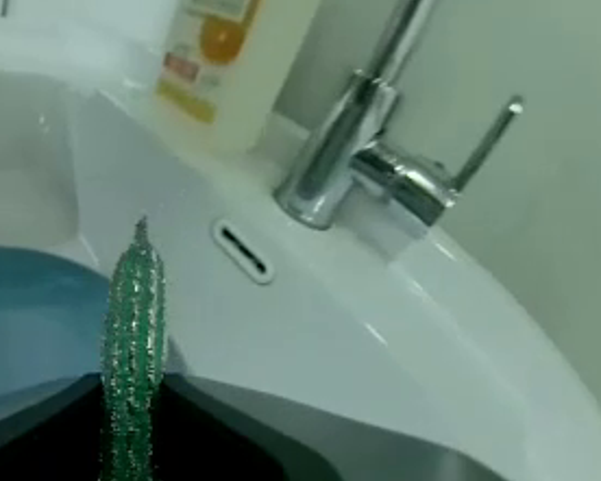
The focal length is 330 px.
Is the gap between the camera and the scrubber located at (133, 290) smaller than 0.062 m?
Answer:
No.
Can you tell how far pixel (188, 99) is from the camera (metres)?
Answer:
Approximately 0.231 m.
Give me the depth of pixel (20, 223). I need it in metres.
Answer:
Approximately 0.232 m.
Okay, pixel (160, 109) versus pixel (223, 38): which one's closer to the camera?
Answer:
Pixel (223, 38).
